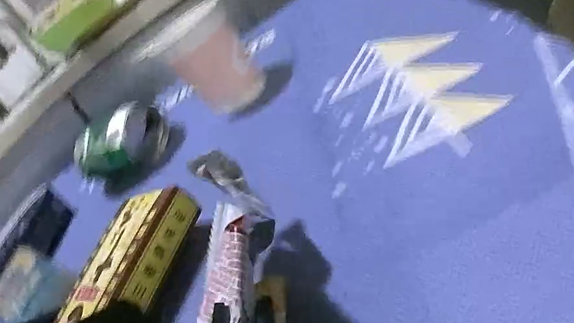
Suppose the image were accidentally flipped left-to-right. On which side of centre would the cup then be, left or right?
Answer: right
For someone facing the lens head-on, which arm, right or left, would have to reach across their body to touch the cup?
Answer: left
